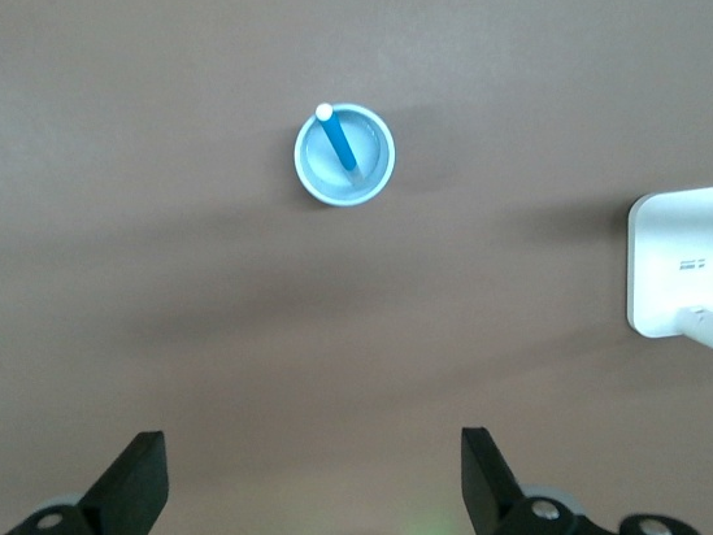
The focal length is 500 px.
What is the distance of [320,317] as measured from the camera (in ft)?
1.944

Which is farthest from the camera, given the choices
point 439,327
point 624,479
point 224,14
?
point 624,479

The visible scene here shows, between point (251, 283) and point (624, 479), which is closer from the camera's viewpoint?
point (251, 283)

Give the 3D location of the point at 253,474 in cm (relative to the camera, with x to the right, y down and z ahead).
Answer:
(-13.3, 26.7, 64.9)

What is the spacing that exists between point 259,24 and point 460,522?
65.7 cm

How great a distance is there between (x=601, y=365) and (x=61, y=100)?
687 mm

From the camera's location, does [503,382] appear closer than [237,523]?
Yes

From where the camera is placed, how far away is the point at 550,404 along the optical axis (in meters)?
0.629

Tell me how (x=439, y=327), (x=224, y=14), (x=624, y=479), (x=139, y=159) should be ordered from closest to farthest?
(x=224, y=14) → (x=139, y=159) → (x=439, y=327) → (x=624, y=479)

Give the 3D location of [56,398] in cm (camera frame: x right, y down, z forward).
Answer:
(-37.2, 16.2, 61.5)

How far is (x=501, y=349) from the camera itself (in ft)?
1.995

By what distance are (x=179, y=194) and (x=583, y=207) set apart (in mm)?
450

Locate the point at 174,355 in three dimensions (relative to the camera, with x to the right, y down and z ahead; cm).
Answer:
(-21.9, 10.5, 60.2)

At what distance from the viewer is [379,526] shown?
0.674m

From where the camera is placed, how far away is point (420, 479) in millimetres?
655

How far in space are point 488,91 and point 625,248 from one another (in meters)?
0.239

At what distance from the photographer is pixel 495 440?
25.26 inches

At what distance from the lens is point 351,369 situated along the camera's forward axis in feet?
2.005

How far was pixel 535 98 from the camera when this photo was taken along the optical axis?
0.530 meters

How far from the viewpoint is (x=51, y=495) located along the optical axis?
653 mm

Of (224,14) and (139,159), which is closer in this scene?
(224,14)

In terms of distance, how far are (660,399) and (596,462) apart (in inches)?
4.48

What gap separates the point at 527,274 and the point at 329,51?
331 millimetres
